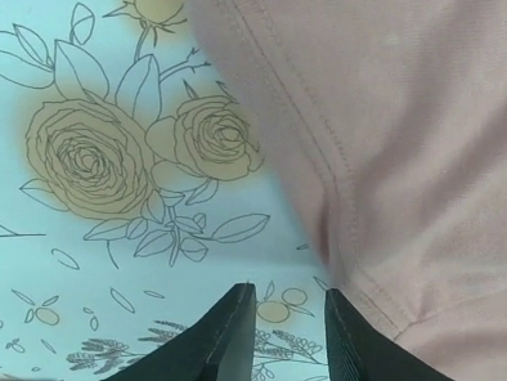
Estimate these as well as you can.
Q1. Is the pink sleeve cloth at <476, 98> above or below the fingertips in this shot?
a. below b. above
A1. b

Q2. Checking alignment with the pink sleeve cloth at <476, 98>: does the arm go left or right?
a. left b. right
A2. b

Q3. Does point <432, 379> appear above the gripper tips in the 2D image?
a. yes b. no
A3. b

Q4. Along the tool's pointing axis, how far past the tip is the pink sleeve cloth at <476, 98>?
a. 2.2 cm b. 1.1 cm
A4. a

